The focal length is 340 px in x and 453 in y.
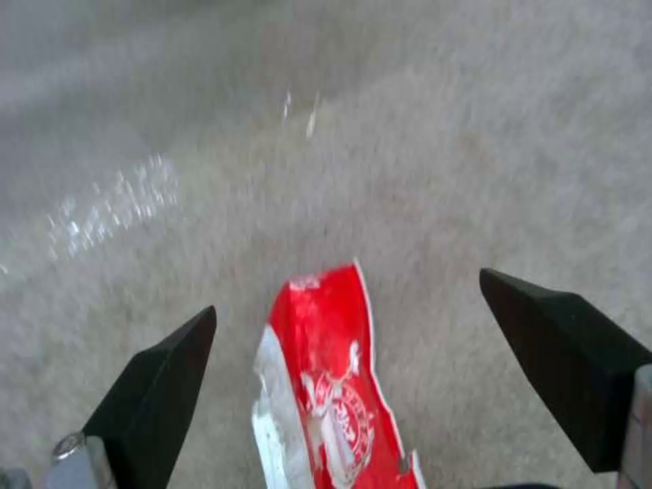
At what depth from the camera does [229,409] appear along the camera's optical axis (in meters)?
0.206

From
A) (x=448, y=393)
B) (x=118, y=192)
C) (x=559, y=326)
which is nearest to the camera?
(x=559, y=326)

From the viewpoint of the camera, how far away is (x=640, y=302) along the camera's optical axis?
0.751 ft

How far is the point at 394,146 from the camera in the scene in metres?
0.273

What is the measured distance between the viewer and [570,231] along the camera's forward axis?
24.7 centimetres

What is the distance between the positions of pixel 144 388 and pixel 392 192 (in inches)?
8.15

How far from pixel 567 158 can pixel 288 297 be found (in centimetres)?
24.3

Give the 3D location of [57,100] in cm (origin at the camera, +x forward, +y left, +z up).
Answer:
(29.1, 23.7, 9.2)

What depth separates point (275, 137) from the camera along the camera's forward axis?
27.7 centimetres

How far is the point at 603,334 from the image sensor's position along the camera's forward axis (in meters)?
0.083

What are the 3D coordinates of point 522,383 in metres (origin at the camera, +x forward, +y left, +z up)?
(0.211, -0.125, -0.069)

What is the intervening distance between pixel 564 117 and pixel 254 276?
27.8cm

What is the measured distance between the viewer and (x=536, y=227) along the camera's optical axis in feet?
0.815

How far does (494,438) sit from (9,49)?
0.472 metres

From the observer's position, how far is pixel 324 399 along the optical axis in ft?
0.571

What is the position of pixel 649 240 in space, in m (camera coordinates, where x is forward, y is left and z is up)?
(0.245, -0.239, 0.000)

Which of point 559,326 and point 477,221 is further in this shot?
point 477,221

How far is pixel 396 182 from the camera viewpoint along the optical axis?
0.859 ft

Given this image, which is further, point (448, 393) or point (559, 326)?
point (448, 393)

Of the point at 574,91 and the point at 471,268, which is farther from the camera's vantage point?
the point at 574,91

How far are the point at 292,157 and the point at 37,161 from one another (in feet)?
0.683

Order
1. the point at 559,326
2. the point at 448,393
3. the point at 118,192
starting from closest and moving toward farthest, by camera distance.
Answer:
the point at 559,326, the point at 448,393, the point at 118,192

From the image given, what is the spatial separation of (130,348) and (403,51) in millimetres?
288
